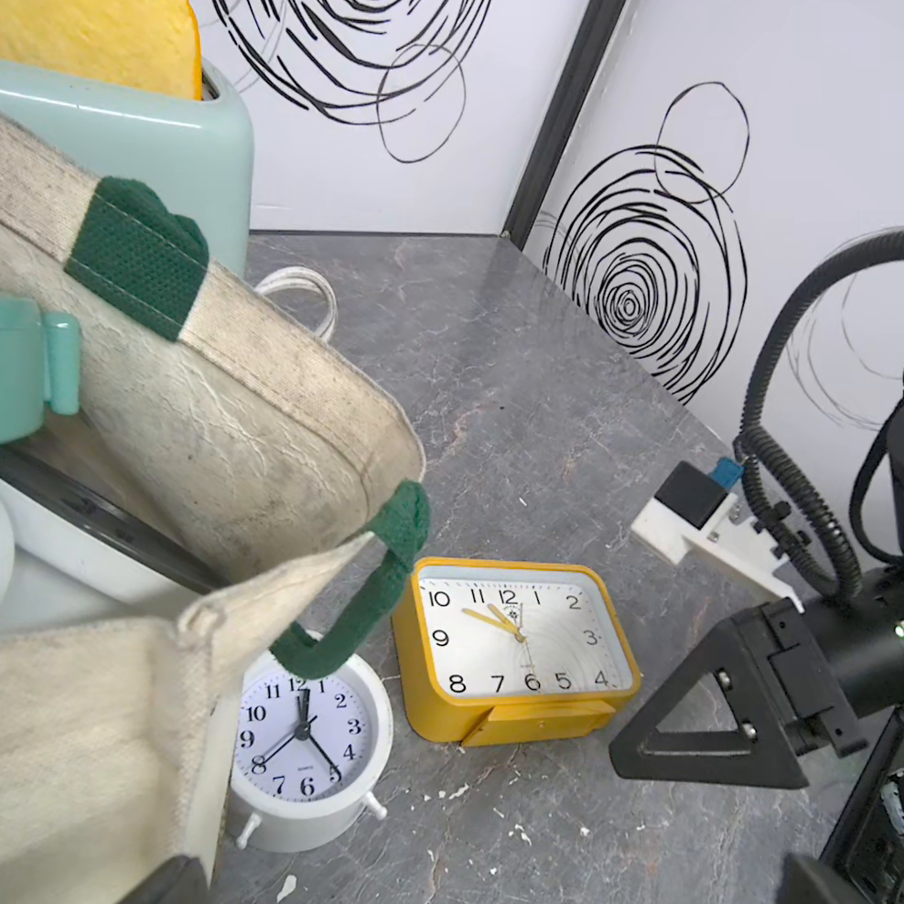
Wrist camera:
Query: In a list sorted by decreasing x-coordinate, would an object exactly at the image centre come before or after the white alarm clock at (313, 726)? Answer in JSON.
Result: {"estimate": "before"}
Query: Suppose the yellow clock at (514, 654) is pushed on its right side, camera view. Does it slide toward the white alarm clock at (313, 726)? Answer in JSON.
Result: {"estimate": "yes"}
